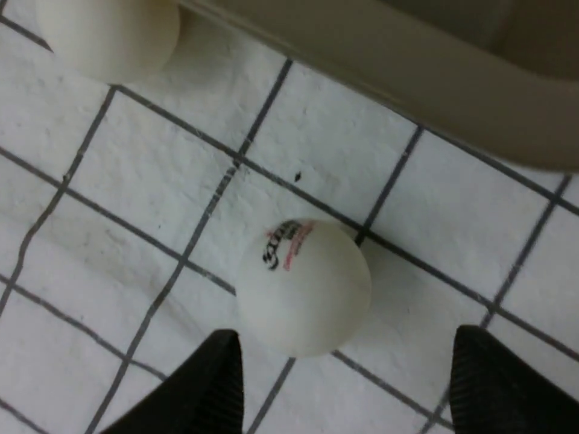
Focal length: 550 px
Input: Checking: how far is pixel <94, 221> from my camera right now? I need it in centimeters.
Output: Its depth is about 19.5cm.
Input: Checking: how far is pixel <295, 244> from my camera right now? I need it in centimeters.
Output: Its depth is about 15.4cm.
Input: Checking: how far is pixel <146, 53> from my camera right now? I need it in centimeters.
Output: Its depth is about 16.7cm.
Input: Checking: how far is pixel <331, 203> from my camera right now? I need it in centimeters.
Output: Its depth is about 18.3cm.
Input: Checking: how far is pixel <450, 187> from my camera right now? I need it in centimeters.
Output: Its depth is about 17.6cm.
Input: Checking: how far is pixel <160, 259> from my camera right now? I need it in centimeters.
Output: Its depth is about 19.2cm.
